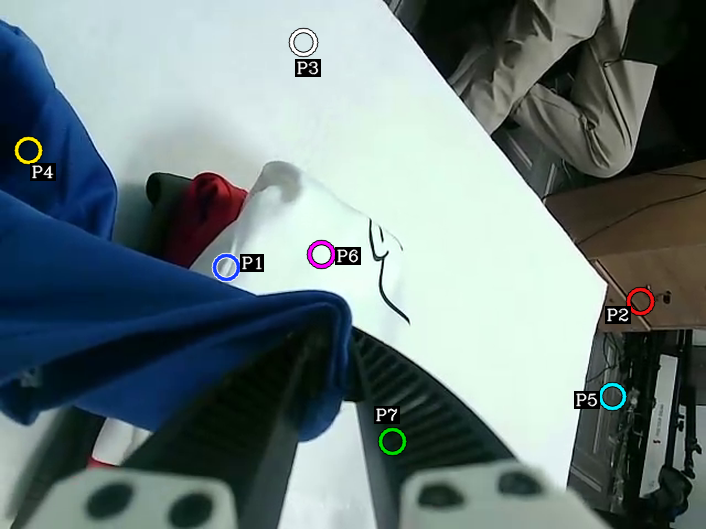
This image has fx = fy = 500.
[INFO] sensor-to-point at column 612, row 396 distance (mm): 1991
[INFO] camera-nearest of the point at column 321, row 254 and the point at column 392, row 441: point at column 392, row 441
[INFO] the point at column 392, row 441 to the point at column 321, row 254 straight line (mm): 136
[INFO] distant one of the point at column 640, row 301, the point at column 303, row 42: point at column 640, row 301
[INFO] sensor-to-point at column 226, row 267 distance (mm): 189
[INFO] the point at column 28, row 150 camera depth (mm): 197
